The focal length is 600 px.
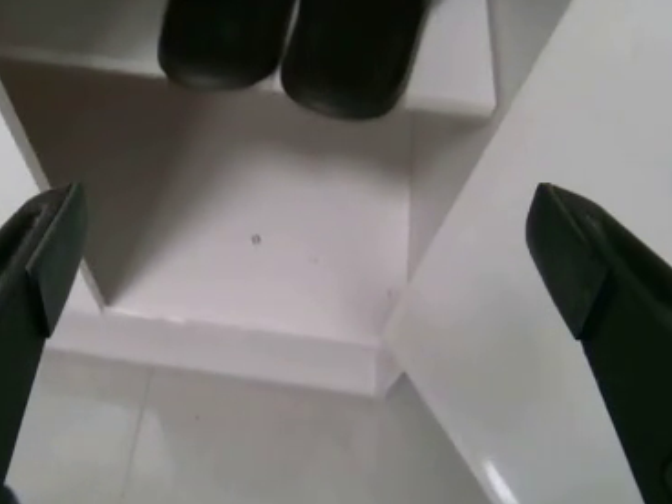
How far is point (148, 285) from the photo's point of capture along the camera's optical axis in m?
0.452

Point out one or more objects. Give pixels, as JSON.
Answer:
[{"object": "open door", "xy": [640, 123]}]

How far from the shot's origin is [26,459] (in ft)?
1.601

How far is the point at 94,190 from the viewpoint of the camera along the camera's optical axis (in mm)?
487

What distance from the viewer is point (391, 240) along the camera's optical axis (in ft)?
1.610

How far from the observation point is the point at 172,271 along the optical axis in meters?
0.460

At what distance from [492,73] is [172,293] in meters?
0.276

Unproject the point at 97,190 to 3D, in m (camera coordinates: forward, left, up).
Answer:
(0.487, 0.202, 0.052)

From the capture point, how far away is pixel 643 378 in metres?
0.099

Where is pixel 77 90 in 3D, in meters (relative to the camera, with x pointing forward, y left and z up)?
(0.532, 0.242, 0.151)

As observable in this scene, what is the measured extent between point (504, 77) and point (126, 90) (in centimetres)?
36.2

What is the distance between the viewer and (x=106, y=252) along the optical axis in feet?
1.516

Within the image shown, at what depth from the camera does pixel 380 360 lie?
55.3 cm
